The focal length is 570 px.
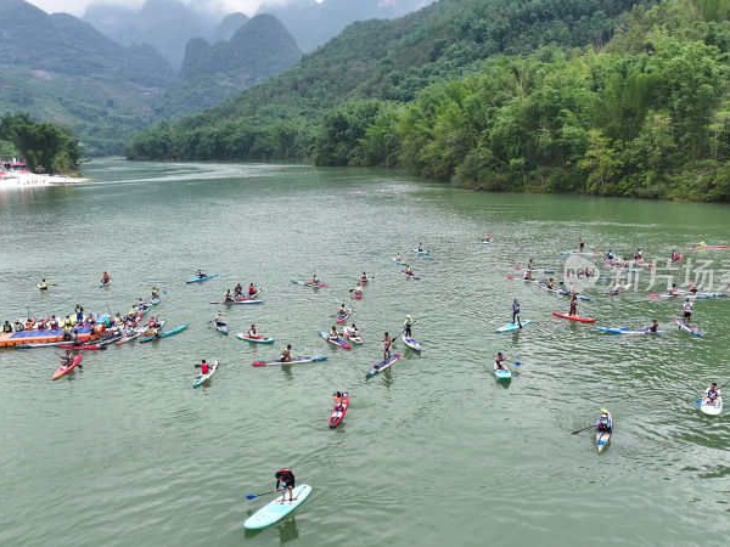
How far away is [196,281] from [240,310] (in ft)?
35.9

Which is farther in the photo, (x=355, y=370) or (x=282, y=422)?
(x=355, y=370)

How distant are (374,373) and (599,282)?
2887cm

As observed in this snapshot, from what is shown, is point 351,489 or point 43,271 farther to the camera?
point 43,271

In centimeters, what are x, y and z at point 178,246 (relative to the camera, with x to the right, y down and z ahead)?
(-2498, -366, 7491)

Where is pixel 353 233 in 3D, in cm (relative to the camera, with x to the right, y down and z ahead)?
(-167, -558, 7980)

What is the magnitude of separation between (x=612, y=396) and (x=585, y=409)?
2.27m

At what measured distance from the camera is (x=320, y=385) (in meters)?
34.1

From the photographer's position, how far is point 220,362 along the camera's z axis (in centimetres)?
3749

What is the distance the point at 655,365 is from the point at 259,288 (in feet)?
112

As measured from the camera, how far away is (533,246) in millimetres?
68633

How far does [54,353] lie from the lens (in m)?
39.7

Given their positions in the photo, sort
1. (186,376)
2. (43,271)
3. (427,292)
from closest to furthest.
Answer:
(186,376) < (427,292) < (43,271)

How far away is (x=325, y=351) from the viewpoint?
39244 mm

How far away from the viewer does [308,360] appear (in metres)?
37.5

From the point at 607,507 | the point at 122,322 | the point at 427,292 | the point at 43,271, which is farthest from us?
the point at 43,271

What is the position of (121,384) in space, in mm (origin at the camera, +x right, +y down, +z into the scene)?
(-15111, 6890, 34588)

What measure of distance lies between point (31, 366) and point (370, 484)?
86.5 feet

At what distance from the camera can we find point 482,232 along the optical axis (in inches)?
3073

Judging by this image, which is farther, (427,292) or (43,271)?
(43,271)

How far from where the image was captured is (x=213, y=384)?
113ft

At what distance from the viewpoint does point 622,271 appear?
186 ft

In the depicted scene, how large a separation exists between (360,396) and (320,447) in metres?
5.59
